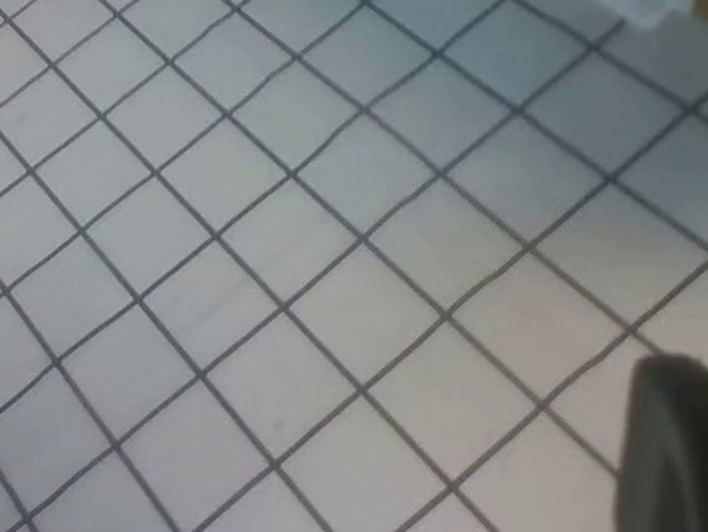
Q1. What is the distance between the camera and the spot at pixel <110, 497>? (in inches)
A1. Approximately 16.7 in

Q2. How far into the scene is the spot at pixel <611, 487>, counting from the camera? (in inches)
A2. Approximately 15.2 in

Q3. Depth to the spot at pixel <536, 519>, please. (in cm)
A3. Approximately 38.7 cm

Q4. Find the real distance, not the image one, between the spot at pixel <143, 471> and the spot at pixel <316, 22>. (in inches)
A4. Approximately 8.6 in

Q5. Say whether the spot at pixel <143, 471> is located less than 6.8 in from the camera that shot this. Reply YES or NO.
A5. NO

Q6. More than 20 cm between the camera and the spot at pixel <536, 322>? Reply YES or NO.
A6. YES

